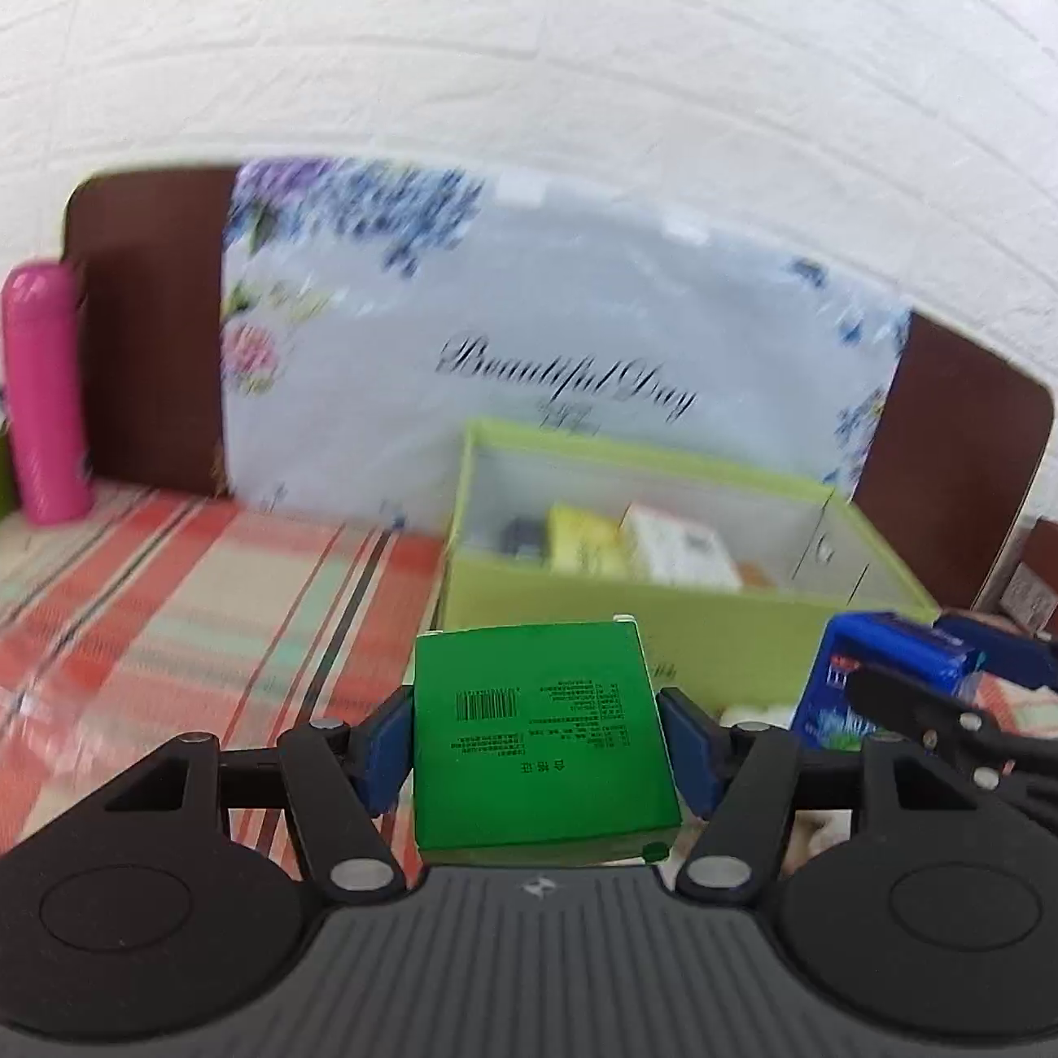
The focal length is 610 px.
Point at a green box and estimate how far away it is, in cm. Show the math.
Pixel: (539, 733)
Edge pixels: (414, 755), (662, 737)
Span in pixels = √((662 - 414)² + (755 - 737)²) = 249 px
Actual span ≈ 5.5 cm
Distance from the camera = focal length · actual span / span in pixels = 610 · 5.5 / 249 = 13.5 cm
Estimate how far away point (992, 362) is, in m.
0.377
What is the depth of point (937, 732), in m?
0.145
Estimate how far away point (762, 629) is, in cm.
28.5
